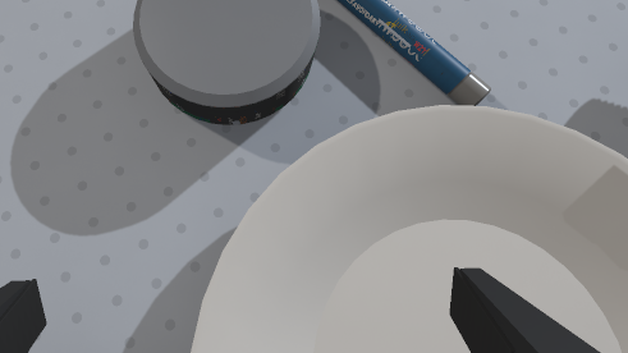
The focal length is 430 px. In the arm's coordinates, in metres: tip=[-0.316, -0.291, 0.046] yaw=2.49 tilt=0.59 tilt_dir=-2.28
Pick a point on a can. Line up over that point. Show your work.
Can: at (228, 31)
Where the gripper would land: (249, 281)
Gap right in the picture ≈ -0.007 m
Gap up in the picture ≈ 0.104 m
Picture right, in the arm's axes = (cos(yaw), sin(yaw)) = (cos(2.49), sin(2.49)) = (-0.795, 0.606)
Picture up, in the arm's axes = (-sin(yaw), cos(yaw)) = (-0.606, -0.795)
Move = gap right × picture right + gap up × picture up = -0.007 × (-0.795, 0.606) + 0.104 × (-0.606, -0.795) = (-0.057, -0.087) m
Goal = tip + move = (-0.316, -0.291) + (-0.057, -0.087) = (-0.373, -0.378) m
Length of the move = √((-0.057)² + (-0.087)²) = 0.104 m
Already lined up (within 0.02 m)? 0.104 ≥ 0.02, so no
